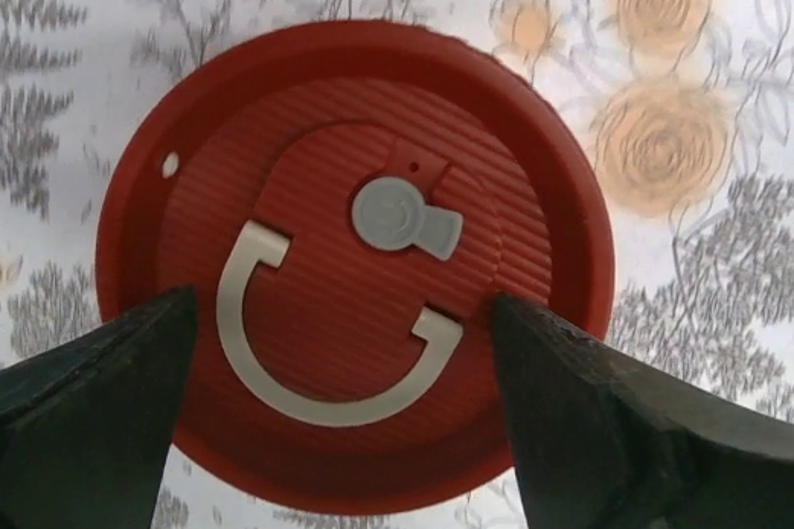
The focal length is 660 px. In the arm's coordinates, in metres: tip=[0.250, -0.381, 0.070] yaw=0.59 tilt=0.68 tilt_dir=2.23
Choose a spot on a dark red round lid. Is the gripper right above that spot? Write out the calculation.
Dark red round lid: at (355, 188)
Spot straight below the gripper: (338, 311)
Gap right in the image ≈ 0.004 m
Gap up in the image ≈ 0.029 m
Image right, in the arm's axes = (cos(yaw), sin(yaw)) = (cos(0.59), sin(0.59)) = (0.831, 0.556)
Image up, in the arm's axes = (-sin(yaw), cos(yaw)) = (-0.556, 0.831)
Move = gap right × image right + gap up × image up = 0.004 × (0.831, 0.556) + 0.029 × (-0.556, 0.831) = (-0.013, 0.026) m
Target = tip + move = (0.250, -0.381) + (-0.013, 0.026) = (0.237, -0.355) m
Length of the move = √((-0.013)² + 0.026²) = 0.029 m
Lined up (within 0.02 m)? 0.029 ≥ 0.02, so no
